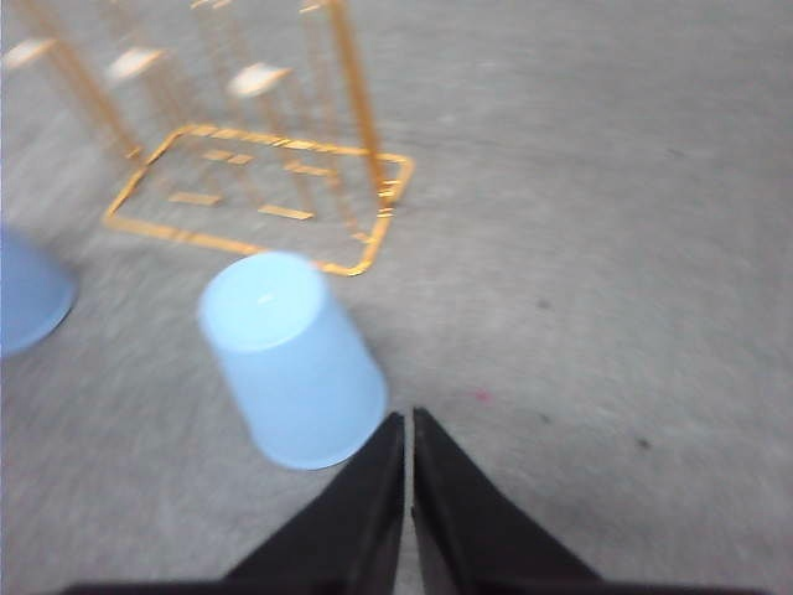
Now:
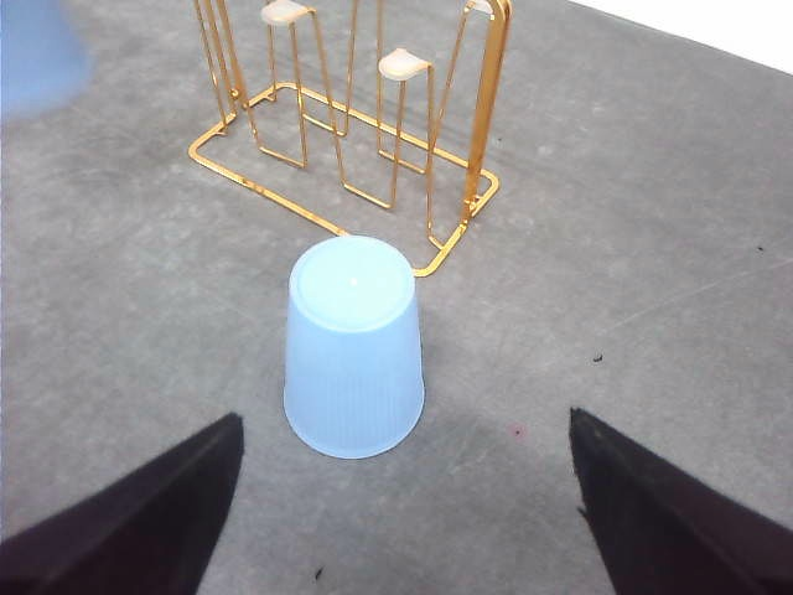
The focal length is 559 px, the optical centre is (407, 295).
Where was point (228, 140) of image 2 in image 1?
[141, 198]
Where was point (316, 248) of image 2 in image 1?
[220, 276]
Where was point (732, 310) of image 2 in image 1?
[659, 220]
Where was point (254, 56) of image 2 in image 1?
[149, 109]
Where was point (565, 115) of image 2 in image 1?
[461, 80]
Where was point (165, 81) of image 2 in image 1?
[68, 158]
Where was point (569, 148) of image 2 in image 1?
[471, 110]
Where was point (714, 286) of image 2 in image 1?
[637, 203]
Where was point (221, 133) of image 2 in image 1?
[132, 193]
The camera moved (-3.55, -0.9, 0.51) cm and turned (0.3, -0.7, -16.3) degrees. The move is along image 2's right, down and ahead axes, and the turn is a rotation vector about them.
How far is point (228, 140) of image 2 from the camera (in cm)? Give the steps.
Match in image 1: (141, 198)
Lens distortion: small
Corrected for the turn = (141, 198) rotated by (-0.3, 0.7, 16.3) degrees = (187, 132)
Shift in x = 187 − 228 = -41 px
Pixels from centre = 187 − 407 = -220 px
Depth = (focal length × move right − pixels from centre × move ahead) ÷ shift = (559 × (-3.55) − (-220) × 0.51) ÷ (-41) = (-1984.45 − (-112.2)) ÷ (-41) = -1872.25 ÷ (-41) = 45.7 cm
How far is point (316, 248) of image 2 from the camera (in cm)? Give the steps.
Match in image 1: (220, 276)
Lens distortion: small
Corrected for the turn = (220, 276) rotated by (-0.3, 0.7, 16.3) degrees = (240, 228)
Shift in x = 240 − 316 = -76 px
Pixels from centre = 240 − 407 = -167 px
Depth = (focal length × move right − pixels from centre × move ahead) ÷ shift = (559 × (-3.55) − (-167) × 0.51) ÷ (-76) = (-1984.45 − (-85.17)) ÷ (-76) = -1899.28 ÷ (-76) = 25.0 cm
